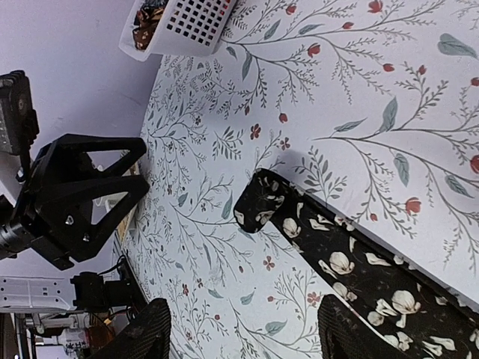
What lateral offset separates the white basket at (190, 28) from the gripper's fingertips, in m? 0.067 left
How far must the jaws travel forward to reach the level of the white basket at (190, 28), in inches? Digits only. 11.5
